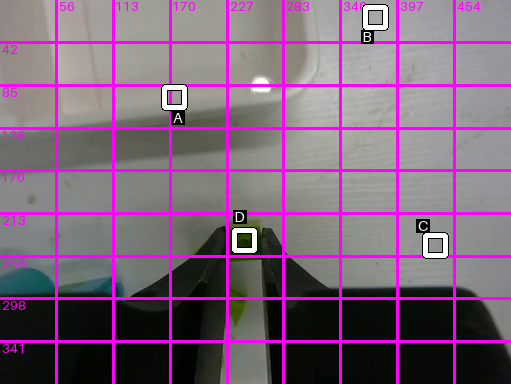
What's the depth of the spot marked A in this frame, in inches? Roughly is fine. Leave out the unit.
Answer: 7
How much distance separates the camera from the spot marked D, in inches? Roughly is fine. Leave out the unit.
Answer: 6
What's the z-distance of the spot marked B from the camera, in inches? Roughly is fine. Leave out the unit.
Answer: 6
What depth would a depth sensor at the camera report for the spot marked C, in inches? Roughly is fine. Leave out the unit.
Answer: 7
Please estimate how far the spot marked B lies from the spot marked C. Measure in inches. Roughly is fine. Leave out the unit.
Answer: 5
